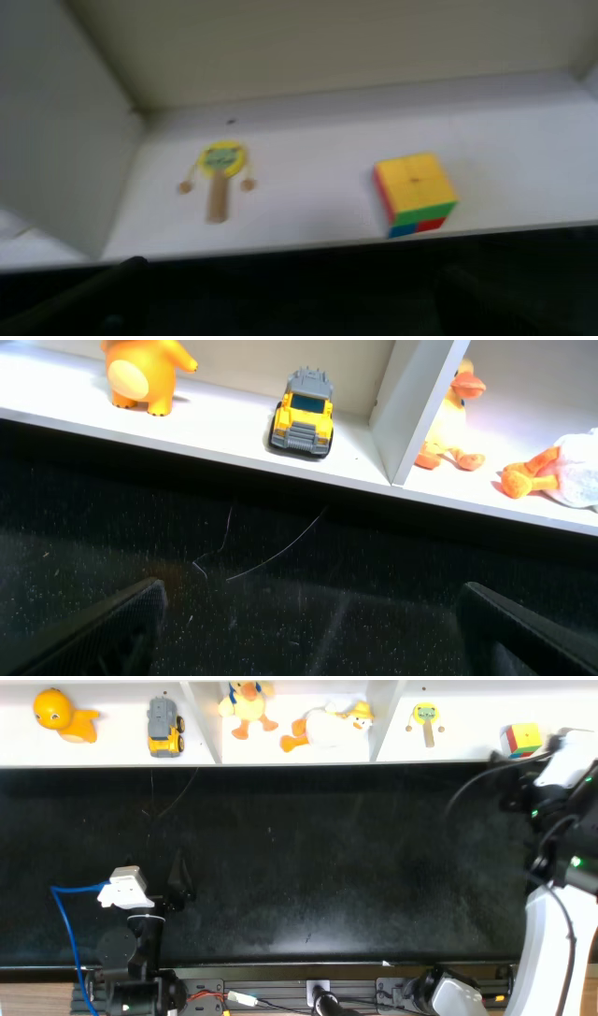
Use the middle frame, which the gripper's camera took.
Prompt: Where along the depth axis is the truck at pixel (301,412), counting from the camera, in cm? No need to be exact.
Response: Somewhere near 28 cm.

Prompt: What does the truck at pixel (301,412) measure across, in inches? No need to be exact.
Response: Somewhere near 2 in.

